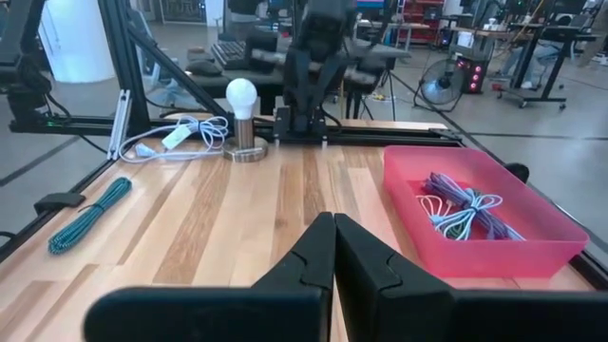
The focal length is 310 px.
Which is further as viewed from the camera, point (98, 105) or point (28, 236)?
point (98, 105)

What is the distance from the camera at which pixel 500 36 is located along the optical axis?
13.423 ft

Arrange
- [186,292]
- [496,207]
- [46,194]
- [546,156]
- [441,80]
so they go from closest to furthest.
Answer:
[186,292]
[496,207]
[46,194]
[546,156]
[441,80]

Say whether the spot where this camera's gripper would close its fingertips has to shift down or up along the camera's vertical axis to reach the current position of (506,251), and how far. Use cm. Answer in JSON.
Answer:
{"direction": "down", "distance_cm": 7.1}

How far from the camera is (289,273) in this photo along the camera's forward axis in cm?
6.4

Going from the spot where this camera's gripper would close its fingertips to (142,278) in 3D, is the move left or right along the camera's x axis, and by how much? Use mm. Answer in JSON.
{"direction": "left", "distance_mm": 201}

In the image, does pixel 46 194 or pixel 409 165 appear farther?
pixel 46 194

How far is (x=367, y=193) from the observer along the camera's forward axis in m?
0.55

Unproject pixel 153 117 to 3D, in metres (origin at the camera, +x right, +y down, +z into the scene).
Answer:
(-0.351, -0.130, 0.712)

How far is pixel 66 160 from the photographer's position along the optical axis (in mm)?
2259

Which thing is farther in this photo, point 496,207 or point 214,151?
point 214,151

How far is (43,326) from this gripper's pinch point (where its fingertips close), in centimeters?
35.6

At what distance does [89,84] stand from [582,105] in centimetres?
642.0

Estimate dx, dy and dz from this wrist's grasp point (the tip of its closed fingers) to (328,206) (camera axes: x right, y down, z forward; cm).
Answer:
(2.7, 3.5, 39.6)

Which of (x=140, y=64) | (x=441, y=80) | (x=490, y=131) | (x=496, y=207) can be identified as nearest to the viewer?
(x=496, y=207)

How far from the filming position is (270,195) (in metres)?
0.53

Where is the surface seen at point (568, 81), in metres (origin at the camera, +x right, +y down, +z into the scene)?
(4.409, -1.547, 5.152)

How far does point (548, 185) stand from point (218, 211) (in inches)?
109.84

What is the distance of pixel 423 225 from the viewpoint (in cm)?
39.5

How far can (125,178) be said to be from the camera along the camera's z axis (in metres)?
0.52

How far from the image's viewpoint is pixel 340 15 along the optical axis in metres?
0.37

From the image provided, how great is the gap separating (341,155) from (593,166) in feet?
10.51

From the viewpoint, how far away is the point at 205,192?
52.0 cm

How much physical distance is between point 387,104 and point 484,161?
331.3 centimetres

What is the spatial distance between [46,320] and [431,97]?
4106 mm

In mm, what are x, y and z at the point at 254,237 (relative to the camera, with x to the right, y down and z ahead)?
(-71, 88, 432)

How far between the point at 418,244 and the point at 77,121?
2.516ft
